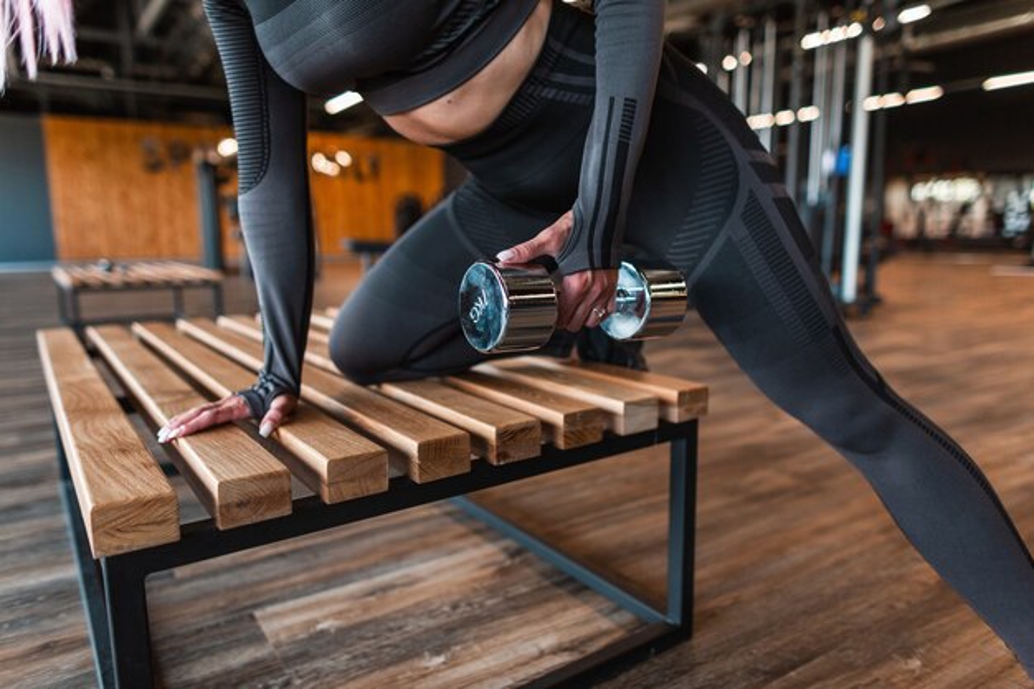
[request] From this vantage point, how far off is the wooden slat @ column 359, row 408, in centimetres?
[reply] ~130.5 cm
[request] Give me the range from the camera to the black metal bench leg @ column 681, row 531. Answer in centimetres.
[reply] ~140.3 cm
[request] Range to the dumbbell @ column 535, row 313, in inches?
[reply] ~41.1 in
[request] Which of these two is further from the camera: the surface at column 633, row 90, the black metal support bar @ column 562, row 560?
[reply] the black metal support bar @ column 562, row 560
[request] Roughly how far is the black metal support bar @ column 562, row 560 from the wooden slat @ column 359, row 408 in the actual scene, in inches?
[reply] ~21.3 in
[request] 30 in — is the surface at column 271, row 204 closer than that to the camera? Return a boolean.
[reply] false
